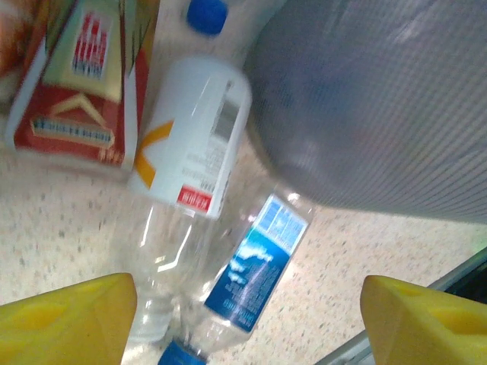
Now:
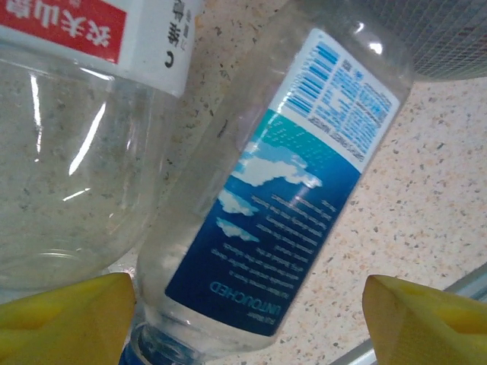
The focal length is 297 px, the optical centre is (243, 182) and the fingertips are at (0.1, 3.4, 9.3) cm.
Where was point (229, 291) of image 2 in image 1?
[231, 306]
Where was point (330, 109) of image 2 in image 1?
[276, 227]
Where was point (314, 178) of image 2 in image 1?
[269, 256]
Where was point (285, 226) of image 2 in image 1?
[256, 277]
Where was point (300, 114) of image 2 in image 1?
[264, 229]
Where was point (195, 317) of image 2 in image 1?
[215, 317]
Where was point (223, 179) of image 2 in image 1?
[231, 255]
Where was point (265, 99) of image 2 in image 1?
[249, 223]
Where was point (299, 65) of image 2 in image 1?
[264, 210]
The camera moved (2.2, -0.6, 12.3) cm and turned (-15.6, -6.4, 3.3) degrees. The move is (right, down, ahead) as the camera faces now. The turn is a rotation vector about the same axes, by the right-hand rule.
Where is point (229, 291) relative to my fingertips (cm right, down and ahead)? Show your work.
Same point in image 1: (231, 306)
Lens distortion: small
With the camera's turn undone = (231, 306) rotated by (15.6, 6.4, -3.3) degrees = (269, 218)
Shift in y = 218 − 291 = -73 px
Pixels from centre = 218 − 182 = 36 px
Depth = (focal length × move down − pixels from centre × move ahead) ÷ shift = (297 × (-0.6) − 36 × 12.3) ÷ (-73) = (-178.2 − 442.8) ÷ (-73) = -621 ÷ (-73) = 8.5 cm
Right of the camera = (x − centre x) × depth ÷ focal length = (229 − 243) × 8.5 ÷ 297 = -0.4 cm
Down from the camera = (y − centre y) × depth ÷ focal length = (291 − 182) × 8.5 ÷ 297 = 3.1 cm
Offset = (right, down, depth) − fingertips = (-0.4, 3.1, 8.5) − (0.1, 3.4, 9.3) = (-0.5, -0.3, -0.8) cm
Between the fingers? yes
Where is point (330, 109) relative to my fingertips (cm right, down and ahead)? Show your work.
Same point in image 1: (276, 227)
Lens distortion: small
With the camera's turn undone = (276, 227) rotated by (15.6, 6.4, -3.3) degrees = (310, 143)
Shift in y = 143 − 109 = 34 px
Pixels from centre = 143 − 182 = -39 px
Depth = (focal length × move down − pixels from centre × move ahead) ÷ shift = (297 × (-0.6) − (-39) × 12.3) ÷ 34 = (-178.2 − (-479.7)) ÷ 34 = 301.5 ÷ 34 = 8.9 cm
Right of the camera = (x − centre x) × depth ÷ focal length = (330 − 243) × 8.9 ÷ 297 = 2.6 cm
Down from the camera = (y − centre y) × depth ÷ focal length = (109 − 182) × 8.9 ÷ 297 = -2.2 cm
Offset = (right, down, depth) − fingertips = (2.6, -2.2, 8.9) − (0.1, 3.4, 9.3) = (2.5, -5.6, -0.4) cm
Between the fingers? no
